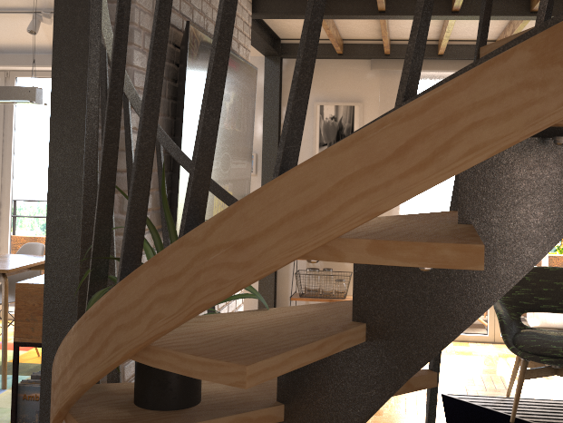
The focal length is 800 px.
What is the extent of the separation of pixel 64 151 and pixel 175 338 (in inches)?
48.3

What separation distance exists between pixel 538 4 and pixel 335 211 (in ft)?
11.5

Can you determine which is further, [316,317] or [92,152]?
[92,152]

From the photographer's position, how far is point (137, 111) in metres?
2.59

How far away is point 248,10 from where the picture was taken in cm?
464

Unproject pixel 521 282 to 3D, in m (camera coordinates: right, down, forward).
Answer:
(1.57, 0.46, 5.26)

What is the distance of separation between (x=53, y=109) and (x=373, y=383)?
4.77 feet

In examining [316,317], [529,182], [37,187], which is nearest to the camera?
[529,182]

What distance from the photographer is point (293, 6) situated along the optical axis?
188 inches

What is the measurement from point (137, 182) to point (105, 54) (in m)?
0.79

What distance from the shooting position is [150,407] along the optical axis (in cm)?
191

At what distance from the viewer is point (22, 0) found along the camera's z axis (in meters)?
6.57

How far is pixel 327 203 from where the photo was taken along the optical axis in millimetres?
1291

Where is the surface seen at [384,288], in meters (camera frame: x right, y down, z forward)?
(0.23, 0.17, 1.77)

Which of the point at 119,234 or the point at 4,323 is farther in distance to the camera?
the point at 4,323

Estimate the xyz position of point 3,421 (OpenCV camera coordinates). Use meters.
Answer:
(-1.52, 1.14, 4.58)

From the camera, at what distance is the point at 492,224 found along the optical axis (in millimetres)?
1689

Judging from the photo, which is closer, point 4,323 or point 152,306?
point 152,306

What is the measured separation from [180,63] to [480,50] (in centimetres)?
131

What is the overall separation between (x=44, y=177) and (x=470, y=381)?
13.6 feet

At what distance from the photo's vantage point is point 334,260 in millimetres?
1316

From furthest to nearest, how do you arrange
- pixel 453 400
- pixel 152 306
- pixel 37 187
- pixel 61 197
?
pixel 37 187
pixel 453 400
pixel 61 197
pixel 152 306

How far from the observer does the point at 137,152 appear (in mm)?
1649
